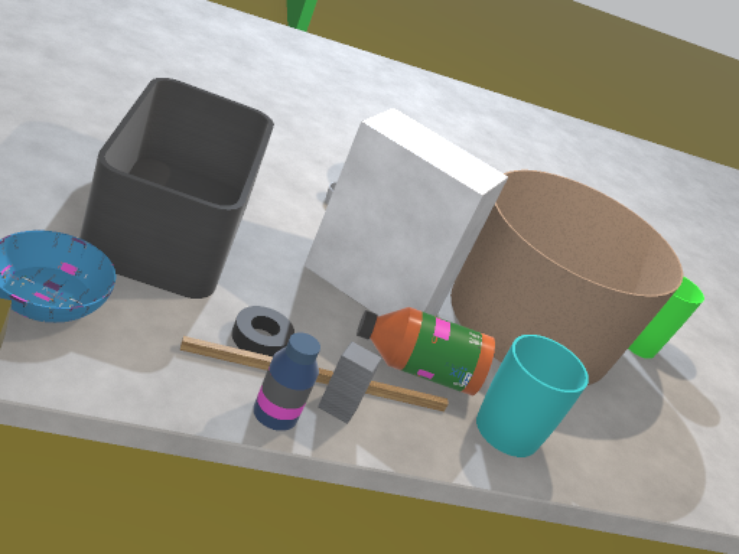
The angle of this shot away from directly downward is 58 degrees.
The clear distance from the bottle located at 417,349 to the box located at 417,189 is 1.9 cm.
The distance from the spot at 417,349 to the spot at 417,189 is 17.4 cm.
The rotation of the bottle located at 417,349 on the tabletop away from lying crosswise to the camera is 6 degrees.
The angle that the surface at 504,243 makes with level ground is 86 degrees.
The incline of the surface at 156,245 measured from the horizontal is 90 degrees.
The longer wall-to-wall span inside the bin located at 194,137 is 23.8 cm.
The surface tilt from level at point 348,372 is 90 degrees.
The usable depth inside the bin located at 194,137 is 11.2 cm.
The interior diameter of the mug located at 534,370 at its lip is 8.0 cm.
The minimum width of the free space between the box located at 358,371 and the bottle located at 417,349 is 6.7 cm.
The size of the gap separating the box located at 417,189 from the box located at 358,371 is 15.8 cm.
